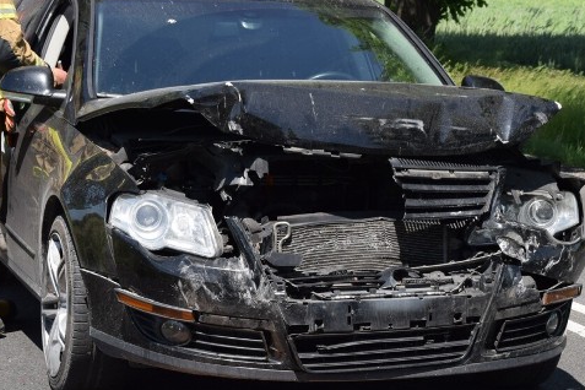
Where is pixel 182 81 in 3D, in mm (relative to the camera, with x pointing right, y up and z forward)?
(-485, 498, 6218)

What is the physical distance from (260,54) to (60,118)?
39.0 inches

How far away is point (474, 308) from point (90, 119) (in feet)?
5.82

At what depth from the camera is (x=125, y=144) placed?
5550 mm

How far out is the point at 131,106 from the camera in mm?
5464

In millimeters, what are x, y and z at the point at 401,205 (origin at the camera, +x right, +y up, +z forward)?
(436, -42, 5625)

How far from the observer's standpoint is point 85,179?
18.1 feet

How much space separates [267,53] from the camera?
6.52 meters

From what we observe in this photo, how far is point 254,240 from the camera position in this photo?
5.25 meters

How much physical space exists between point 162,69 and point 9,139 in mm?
1087

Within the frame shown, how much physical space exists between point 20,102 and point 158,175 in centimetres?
172

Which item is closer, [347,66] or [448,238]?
[448,238]

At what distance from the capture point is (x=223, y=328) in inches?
201

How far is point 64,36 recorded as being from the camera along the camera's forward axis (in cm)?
673

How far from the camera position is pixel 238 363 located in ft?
16.8

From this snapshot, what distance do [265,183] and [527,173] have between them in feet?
3.69

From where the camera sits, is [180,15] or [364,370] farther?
[180,15]

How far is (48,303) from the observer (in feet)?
19.2

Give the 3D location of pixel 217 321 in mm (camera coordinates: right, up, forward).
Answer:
(-271, -459, 5090)

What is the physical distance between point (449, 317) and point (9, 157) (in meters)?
2.71
